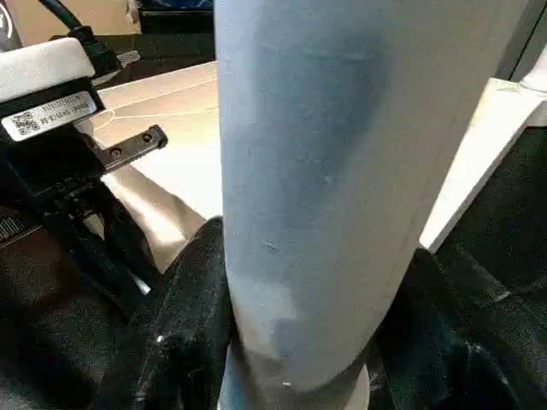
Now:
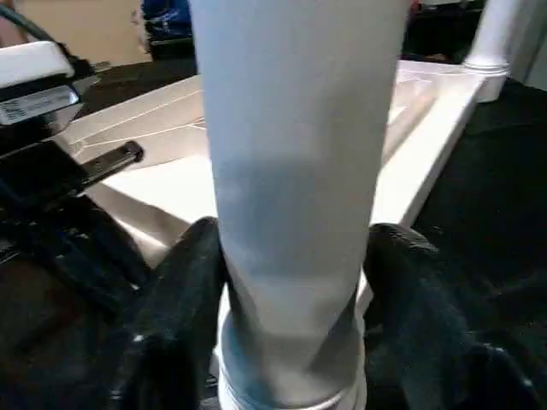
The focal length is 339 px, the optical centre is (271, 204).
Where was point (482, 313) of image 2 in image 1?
on the gripper
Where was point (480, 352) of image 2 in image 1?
on the gripper
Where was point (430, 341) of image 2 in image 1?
on the gripper
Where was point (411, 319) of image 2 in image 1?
on the gripper
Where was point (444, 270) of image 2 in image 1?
on the gripper
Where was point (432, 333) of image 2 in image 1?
on the gripper
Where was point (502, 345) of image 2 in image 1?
on the gripper
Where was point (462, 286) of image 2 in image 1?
on the gripper
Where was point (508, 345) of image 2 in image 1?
on the gripper
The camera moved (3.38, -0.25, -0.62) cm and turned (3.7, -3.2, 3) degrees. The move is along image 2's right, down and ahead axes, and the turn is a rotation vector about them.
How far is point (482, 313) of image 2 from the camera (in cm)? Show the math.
In image 1: it moves with the camera, so can't triangulate
Depth ~ 5.5 cm
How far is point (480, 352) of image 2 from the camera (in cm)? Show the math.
In image 1: it moves with the camera, so can't triangulate
Depth ~ 5.0 cm
